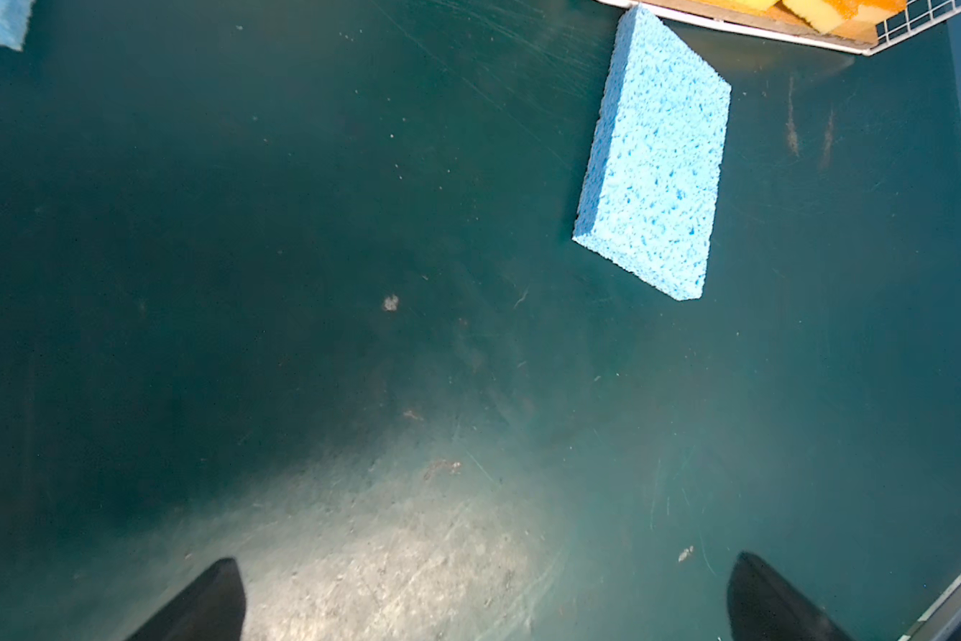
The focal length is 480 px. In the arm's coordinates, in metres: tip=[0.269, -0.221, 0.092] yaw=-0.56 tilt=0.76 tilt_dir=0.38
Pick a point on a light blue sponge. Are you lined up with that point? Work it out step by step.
Light blue sponge: at (645, 217)
Going straight down, the gripper lands at: (362, 485)
Error right in the picture ≈ 0.127 m
Error up in the picture ≈ 0.099 m
Picture right, in the arm's axes = (cos(yaw), sin(yaw)) = (cos(-0.56), sin(-0.56)) = (0.847, -0.531)
Picture up, in the arm's axes = (-sin(yaw), cos(yaw)) = (0.531, 0.847)
Move = error right × picture right + error up × picture up = 0.127 × (0.847, -0.531) + 0.099 × (0.531, 0.847) = (0.160, 0.016) m
Goal = tip + move = (0.269, -0.221) + (0.160, 0.016) = (0.429, -0.205) m
Distance to move = √(0.160² + 0.016²) = 0.161 m
Lined up (within 0.02 m)? 0.161 ≥ 0.02, so no
